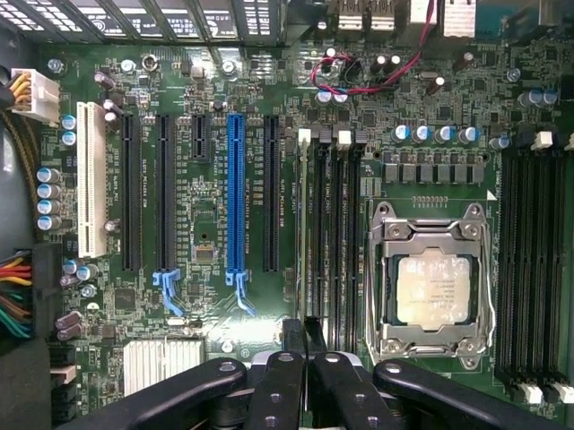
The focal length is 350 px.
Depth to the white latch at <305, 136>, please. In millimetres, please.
approx. 190 mm
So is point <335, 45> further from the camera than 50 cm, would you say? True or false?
false
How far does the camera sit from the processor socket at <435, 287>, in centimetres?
approx. 20.8 cm
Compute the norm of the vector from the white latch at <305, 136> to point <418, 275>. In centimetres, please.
approx. 10.4 cm
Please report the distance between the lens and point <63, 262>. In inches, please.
approx. 8.1 in
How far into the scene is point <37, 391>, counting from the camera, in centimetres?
approx. 17.6 cm
